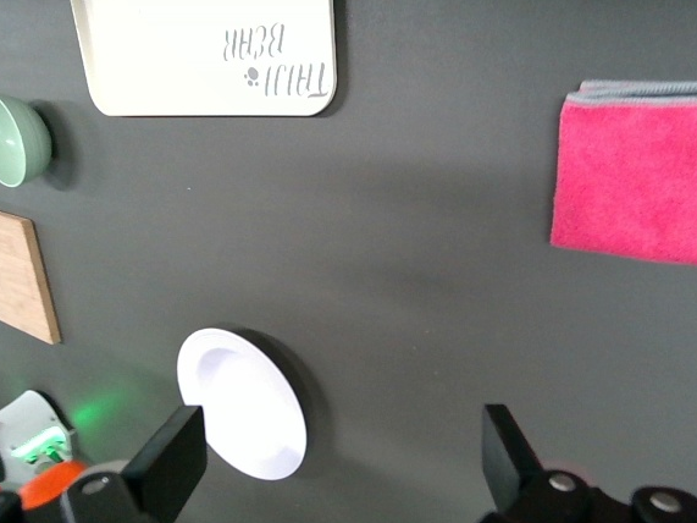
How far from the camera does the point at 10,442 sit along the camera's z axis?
0.953 metres

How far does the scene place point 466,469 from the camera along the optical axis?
1.637 ft

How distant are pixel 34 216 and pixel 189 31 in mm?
504

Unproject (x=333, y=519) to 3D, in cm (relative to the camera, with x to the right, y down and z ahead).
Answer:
(-1.9, 35.0, 64.2)

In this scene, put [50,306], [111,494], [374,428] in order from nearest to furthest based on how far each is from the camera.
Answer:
[111,494] → [374,428] → [50,306]

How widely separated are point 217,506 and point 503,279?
650 mm

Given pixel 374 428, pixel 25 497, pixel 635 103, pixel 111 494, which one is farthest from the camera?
pixel 374 428

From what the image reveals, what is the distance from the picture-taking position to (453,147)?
0.401 metres

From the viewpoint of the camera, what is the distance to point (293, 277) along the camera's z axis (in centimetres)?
54.5

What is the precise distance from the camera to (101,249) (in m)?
0.740

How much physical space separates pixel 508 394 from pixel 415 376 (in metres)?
0.097

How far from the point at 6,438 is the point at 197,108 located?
0.830 m

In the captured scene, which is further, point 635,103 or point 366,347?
point 366,347

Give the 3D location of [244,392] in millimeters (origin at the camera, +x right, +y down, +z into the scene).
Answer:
(-139, 177, 644)

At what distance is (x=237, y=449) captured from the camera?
66.2 centimetres

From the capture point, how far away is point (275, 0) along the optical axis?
44.7 centimetres

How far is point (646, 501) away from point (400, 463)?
487mm

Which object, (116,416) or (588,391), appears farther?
(116,416)

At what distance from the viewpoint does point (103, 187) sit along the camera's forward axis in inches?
27.08

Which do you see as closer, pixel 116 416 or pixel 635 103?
pixel 635 103

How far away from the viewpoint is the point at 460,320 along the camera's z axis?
448 millimetres

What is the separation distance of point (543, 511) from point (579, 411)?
36.9cm

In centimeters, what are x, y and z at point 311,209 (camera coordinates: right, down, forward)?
(-3.8, -5.5, 50.1)
